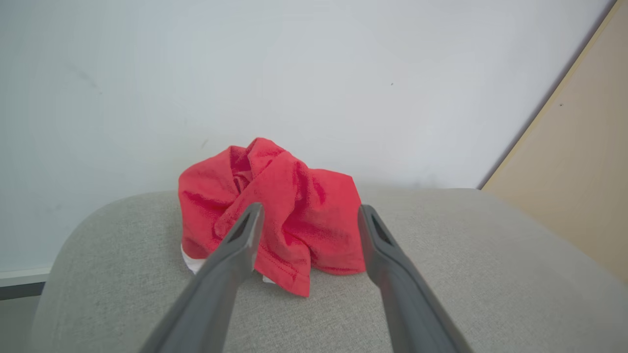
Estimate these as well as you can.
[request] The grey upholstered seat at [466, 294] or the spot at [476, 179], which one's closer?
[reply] The grey upholstered seat at [466, 294], I think.
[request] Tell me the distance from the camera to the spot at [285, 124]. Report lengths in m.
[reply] The spot at [285, 124] sits about 0.461 meters away.
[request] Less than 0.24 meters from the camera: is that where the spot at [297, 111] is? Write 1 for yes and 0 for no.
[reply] 0
